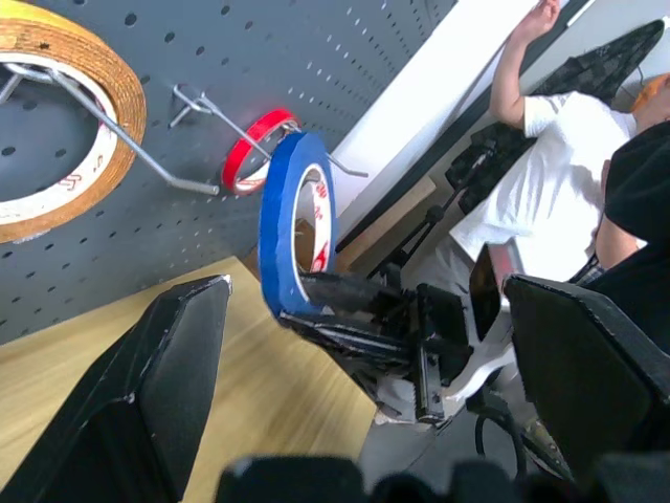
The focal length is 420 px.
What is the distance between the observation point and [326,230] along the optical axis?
27.1 cm

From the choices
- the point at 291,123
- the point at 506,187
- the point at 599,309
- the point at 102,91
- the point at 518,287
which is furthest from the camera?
the point at 506,187

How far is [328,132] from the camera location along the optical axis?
0.483 metres

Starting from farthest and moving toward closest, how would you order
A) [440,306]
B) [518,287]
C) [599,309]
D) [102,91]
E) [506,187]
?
[506,187] > [440,306] > [102,91] > [518,287] > [599,309]

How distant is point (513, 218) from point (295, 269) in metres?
0.919

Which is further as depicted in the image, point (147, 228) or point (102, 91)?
point (147, 228)

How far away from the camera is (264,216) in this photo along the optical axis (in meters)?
0.177

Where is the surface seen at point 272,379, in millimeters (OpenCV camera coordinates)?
(-66, 134, 437)

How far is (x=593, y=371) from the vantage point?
0.072m

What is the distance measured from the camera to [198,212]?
1.189ft

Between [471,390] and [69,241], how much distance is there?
0.823 feet

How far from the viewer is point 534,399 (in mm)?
94

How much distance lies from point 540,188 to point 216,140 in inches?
35.45

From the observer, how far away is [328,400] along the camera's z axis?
1.555 feet

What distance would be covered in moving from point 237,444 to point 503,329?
259 millimetres

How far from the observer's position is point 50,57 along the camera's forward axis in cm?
14.5

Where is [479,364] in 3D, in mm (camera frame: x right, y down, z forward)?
(74, 56, 210)

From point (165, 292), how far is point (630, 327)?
0.290 feet

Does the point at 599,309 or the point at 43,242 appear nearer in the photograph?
the point at 599,309

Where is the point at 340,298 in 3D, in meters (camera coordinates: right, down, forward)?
(0.003, 0.025, 0.228)

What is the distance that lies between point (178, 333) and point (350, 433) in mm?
430

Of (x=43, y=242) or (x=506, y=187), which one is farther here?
(x=506, y=187)

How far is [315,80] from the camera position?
35.5cm
